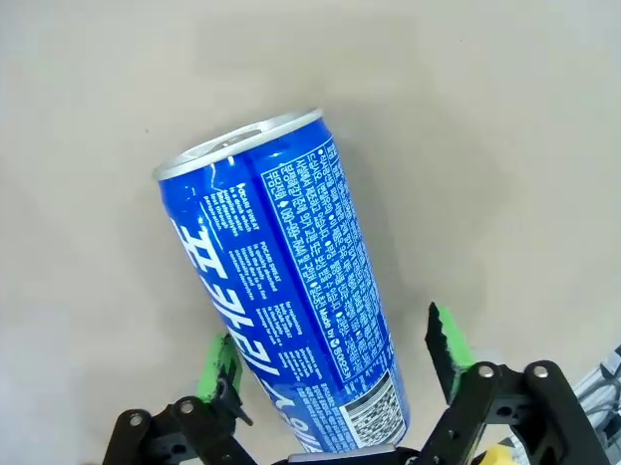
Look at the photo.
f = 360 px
Q: What distance separates point (127, 104) from point (134, 33)?
a. 1.5 cm
b. 2.7 cm
A: b
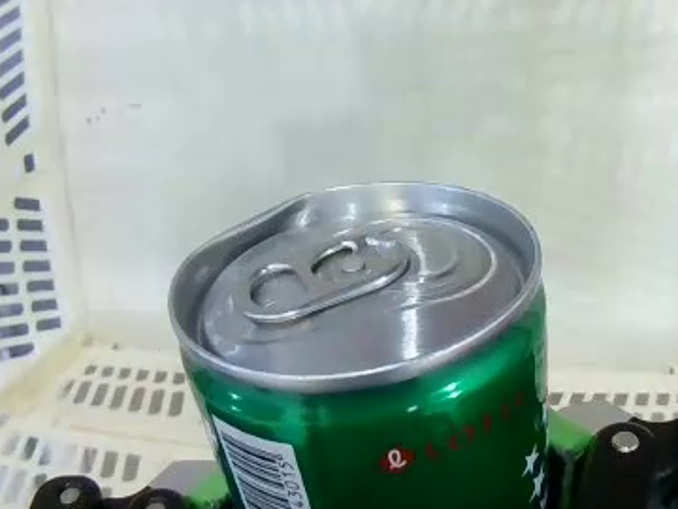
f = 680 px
Q: What distance separates point (665, 155) from point (78, 55)?
a. 31.2 cm
b. 65.1 cm
A: a
